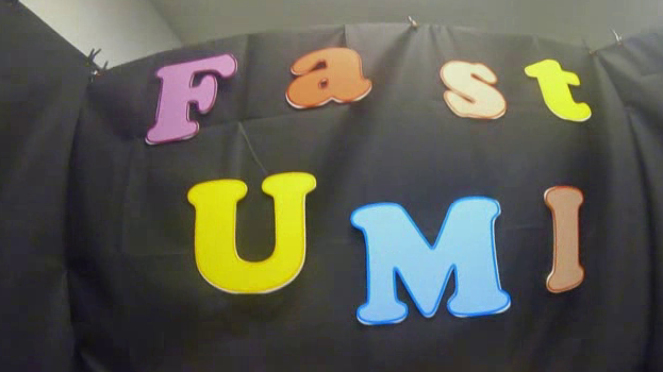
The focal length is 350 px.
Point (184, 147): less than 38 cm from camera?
No.
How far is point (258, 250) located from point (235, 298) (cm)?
Roughly 13.1 cm in a straight line.
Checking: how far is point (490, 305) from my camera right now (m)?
Close to 0.693 m.
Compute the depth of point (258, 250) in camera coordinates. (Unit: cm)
74.3 cm.
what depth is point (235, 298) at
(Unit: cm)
Looks like 70.7 cm.
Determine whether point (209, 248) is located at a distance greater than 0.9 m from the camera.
No.
